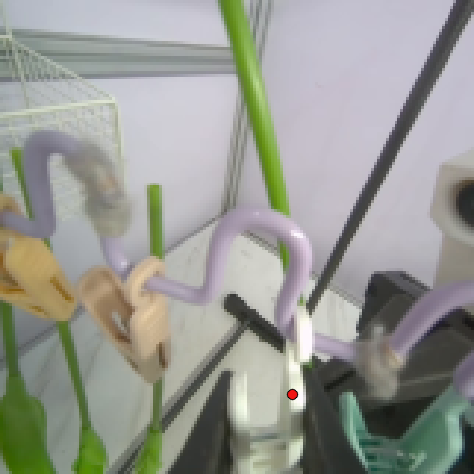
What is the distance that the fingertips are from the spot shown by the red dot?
About 2.3 cm.
